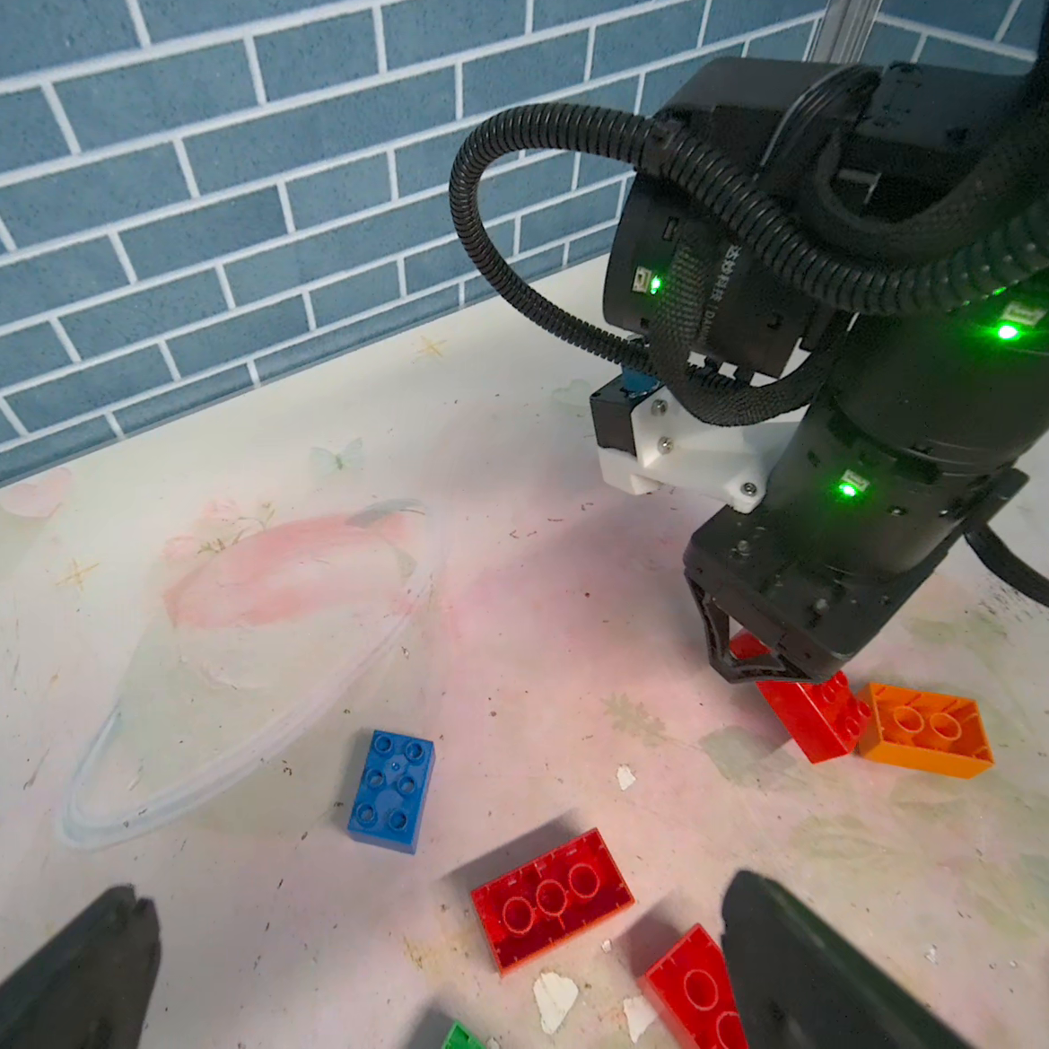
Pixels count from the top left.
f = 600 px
The real width of the blue brick located at 391,791 is roughly 33 mm.
From one end to the other, the upside-down red brick located at 554,898 is roughly 64 mm.
